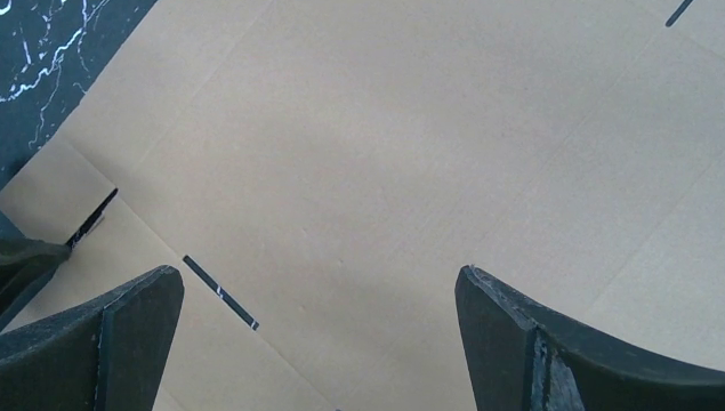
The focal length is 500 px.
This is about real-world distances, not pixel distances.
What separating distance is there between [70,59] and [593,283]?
337mm

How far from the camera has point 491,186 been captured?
0.258 metres

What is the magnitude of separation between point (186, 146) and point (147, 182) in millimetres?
32

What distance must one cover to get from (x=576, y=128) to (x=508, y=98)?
3.7 centimetres

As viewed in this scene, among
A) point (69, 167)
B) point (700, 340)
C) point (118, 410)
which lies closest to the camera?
point (118, 410)

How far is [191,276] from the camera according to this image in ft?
0.904

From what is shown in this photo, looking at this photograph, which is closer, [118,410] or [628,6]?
[118,410]

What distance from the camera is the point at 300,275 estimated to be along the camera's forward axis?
0.874ft

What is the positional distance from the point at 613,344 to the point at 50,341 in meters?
0.098

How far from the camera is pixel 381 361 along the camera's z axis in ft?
0.830

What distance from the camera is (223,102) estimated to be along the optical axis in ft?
0.949

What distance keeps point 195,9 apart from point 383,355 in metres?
0.233

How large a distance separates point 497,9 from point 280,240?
17.2 centimetres

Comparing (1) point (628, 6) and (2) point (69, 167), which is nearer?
(1) point (628, 6)

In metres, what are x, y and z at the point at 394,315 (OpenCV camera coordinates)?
(0.016, 0.057, 0.255)

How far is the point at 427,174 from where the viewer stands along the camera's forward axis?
0.264 meters

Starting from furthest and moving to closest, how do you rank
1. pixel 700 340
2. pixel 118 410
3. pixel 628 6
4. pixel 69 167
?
pixel 69 167, pixel 628 6, pixel 700 340, pixel 118 410

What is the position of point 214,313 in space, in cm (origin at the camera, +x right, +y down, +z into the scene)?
(-8.3, 6.0, 27.0)

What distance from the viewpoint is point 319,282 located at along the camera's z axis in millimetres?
264

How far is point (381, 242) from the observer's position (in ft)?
0.861

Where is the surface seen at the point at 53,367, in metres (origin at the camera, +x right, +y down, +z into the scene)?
(-0.052, 0.027, 0.079)

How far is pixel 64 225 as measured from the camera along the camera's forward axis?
0.293 meters

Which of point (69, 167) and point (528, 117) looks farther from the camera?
point (69, 167)
